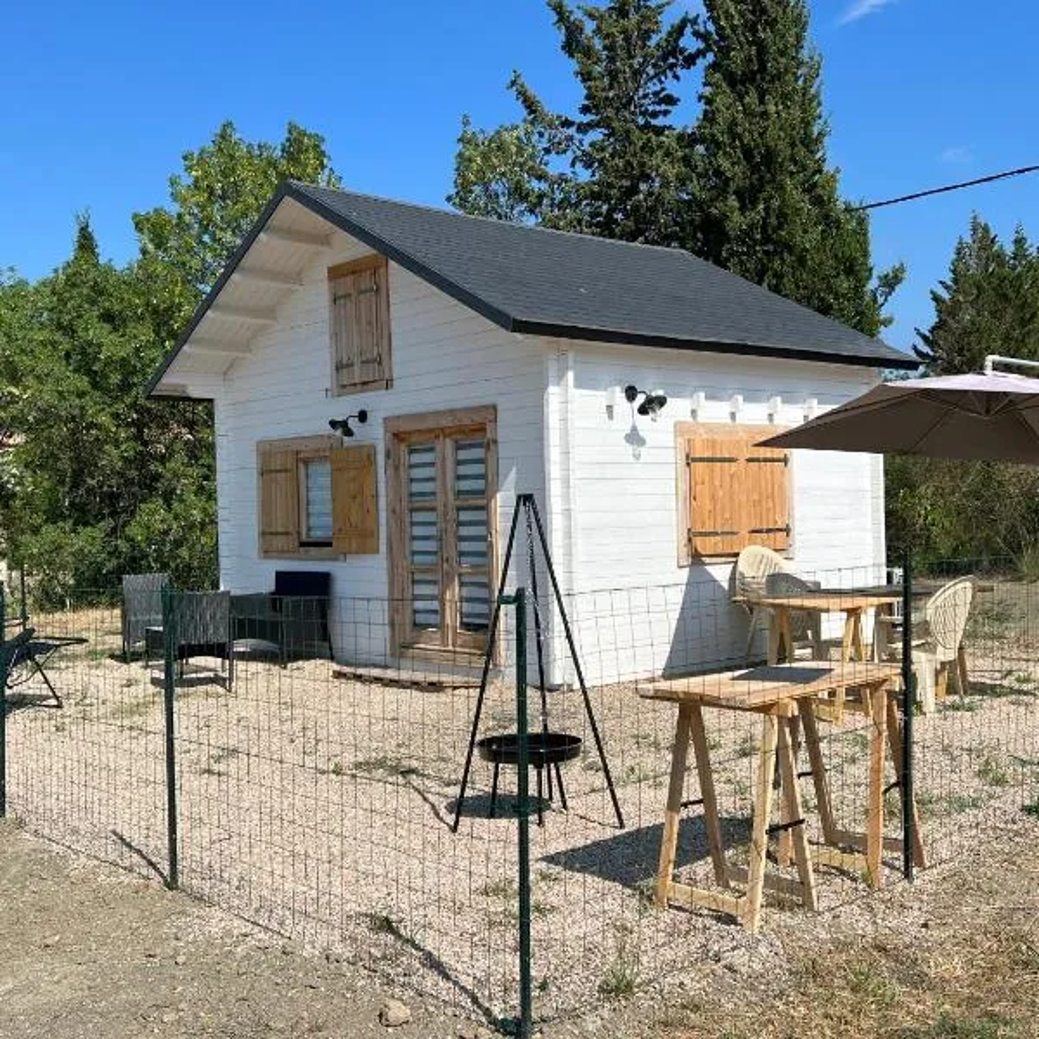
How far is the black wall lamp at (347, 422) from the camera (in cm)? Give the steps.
Endpoints: (329, 428), (368, 415)
Actual span ≈ 39.9 cm
Span in pixels = √((368 − 329)² + (428 − 415)²) = 41 px
Focal length ≈ 1250 px
Distance from the camera = focal length × actual span ÷ span in pixels = 1250 × 39.9 ÷ 41 = 1216.5 cm
